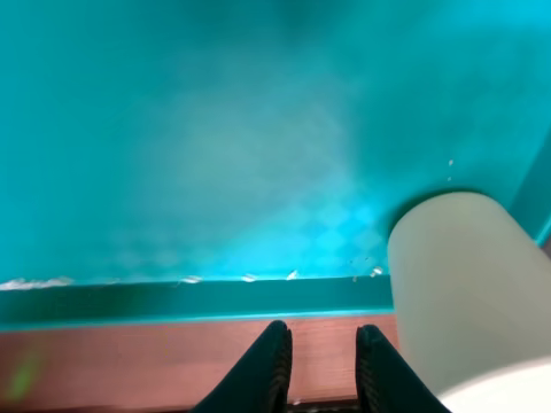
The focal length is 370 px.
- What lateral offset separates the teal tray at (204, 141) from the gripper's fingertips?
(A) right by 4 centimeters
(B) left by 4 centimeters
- B
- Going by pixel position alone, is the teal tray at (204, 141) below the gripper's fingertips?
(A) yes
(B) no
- B
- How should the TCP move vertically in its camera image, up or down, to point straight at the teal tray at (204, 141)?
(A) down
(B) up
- B
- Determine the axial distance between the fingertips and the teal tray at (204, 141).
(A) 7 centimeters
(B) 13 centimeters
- A
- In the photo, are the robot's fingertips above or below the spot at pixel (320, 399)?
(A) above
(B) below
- A
